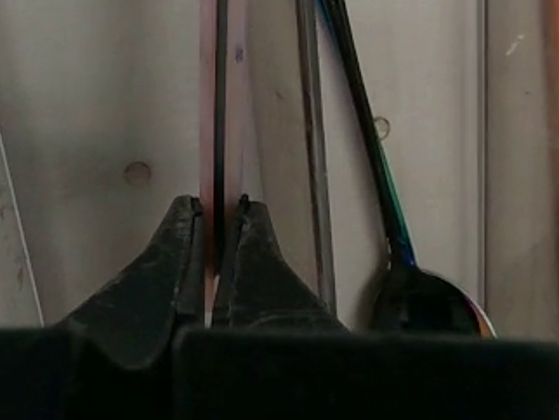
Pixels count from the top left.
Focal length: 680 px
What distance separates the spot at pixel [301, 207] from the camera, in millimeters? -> Close to 218 mm.
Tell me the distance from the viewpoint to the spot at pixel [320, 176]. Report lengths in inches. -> Around 8.5 in.
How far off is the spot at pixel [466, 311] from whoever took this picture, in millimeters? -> 245 mm.
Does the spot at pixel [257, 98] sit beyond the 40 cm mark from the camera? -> No.
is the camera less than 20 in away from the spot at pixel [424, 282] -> Yes.
